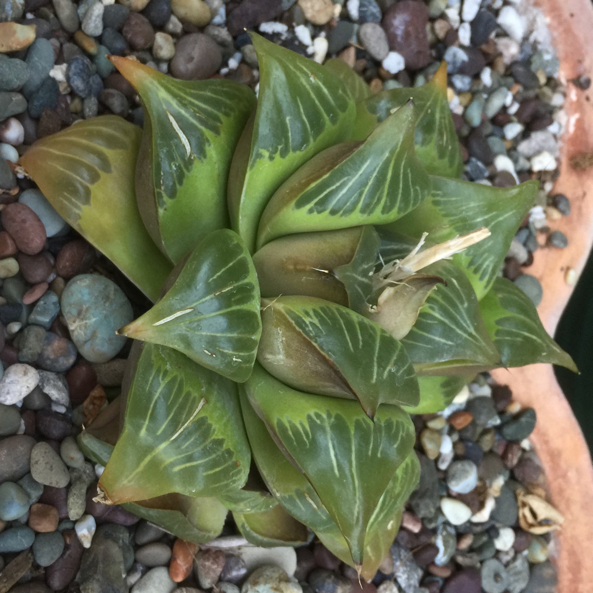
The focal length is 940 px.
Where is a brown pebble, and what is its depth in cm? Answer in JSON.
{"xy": [80, 382], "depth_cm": 13.7}
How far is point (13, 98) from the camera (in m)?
0.13
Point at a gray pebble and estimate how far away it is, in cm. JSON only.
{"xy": [49, 466], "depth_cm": 13.2}
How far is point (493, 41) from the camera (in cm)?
17.9
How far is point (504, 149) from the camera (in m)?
0.18
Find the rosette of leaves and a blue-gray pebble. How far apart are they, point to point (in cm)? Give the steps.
Rosette of leaves: pixel (290, 296), depth: about 12.2 cm
Blue-gray pebble: pixel (95, 315), depth: about 13.5 cm
Difference in the image plane: about 2.8 cm
Depth difference = 13.5 - 12.2 = 1.3 cm
Distance = sqrt(difference in the image plane^2 + depth difference^2) = sqrt(2.8^2 + 1.3^2) = 3.1 cm
